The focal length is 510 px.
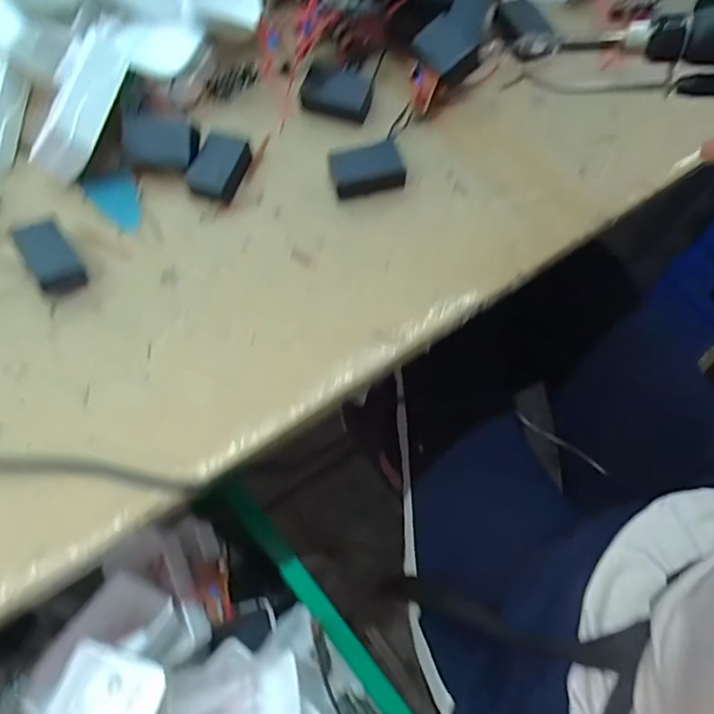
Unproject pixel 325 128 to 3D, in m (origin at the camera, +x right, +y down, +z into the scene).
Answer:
(-0.023, -0.167, 0.373)

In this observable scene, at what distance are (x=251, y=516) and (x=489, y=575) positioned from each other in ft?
0.677

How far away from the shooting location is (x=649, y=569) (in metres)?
0.315

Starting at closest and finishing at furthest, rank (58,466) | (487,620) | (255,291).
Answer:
(58,466) < (255,291) < (487,620)

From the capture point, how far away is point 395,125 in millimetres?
364

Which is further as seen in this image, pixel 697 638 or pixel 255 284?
pixel 255 284

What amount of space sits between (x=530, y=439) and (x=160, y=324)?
0.335 meters

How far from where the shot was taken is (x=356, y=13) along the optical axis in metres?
0.366

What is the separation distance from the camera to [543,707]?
1.036 feet

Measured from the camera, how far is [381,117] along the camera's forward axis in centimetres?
37.3

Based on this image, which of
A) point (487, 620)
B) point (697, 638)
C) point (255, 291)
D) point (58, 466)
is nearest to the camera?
point (697, 638)

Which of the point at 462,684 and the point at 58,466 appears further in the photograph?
the point at 462,684

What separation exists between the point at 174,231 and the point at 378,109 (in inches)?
6.89

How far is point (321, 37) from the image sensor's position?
0.376 metres

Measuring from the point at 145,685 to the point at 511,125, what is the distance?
434mm

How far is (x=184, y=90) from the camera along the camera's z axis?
1.193ft

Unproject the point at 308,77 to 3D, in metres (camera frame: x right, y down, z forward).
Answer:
(-0.035, -0.204, 0.372)

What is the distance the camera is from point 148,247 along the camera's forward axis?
13.14 inches

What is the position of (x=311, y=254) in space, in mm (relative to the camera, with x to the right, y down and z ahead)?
(-29, -67, 332)

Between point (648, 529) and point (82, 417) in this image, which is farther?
point (648, 529)

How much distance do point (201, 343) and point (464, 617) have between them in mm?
267

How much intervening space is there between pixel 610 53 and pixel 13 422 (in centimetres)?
36.0

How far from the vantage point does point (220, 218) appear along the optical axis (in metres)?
0.341
